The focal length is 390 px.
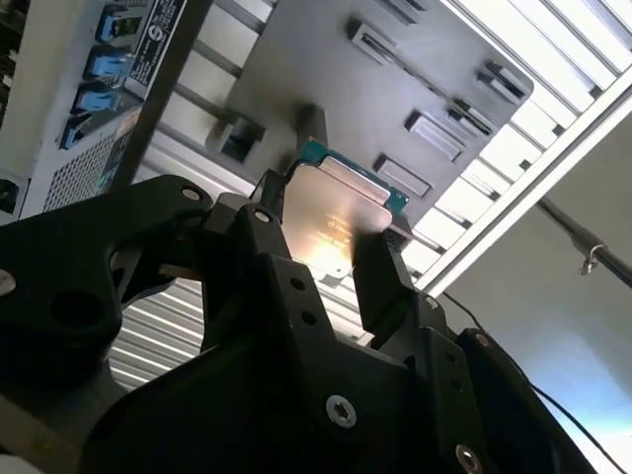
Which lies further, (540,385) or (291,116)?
(540,385)

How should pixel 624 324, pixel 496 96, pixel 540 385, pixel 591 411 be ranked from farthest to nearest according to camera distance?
pixel 591 411 → pixel 540 385 → pixel 624 324 → pixel 496 96

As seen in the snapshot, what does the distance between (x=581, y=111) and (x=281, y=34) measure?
0.906ft

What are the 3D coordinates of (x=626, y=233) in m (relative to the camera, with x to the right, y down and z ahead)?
(1.161, -0.011, 1.440)

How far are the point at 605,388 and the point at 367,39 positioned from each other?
2.368 metres

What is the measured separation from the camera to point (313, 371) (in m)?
0.066

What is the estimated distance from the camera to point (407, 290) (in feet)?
0.412

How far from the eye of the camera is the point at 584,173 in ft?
4.266

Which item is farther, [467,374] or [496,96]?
[496,96]

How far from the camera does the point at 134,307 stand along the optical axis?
0.462 metres

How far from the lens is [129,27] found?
263 millimetres

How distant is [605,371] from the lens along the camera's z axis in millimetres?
1876

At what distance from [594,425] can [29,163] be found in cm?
276.4

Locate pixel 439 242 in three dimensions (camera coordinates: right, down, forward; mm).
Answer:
(135, 7, 424)

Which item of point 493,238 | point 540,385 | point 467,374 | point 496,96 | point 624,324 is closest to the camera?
point 467,374

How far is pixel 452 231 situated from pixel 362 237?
29.5cm

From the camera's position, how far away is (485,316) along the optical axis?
1645mm

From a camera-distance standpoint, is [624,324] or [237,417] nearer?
[237,417]

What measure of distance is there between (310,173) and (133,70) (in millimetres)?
248

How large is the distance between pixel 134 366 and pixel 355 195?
0.496m

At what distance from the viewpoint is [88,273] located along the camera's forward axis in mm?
69

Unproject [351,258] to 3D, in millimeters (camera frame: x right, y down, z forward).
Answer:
(14, 9, 156)

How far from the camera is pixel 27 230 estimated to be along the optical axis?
0.230 ft
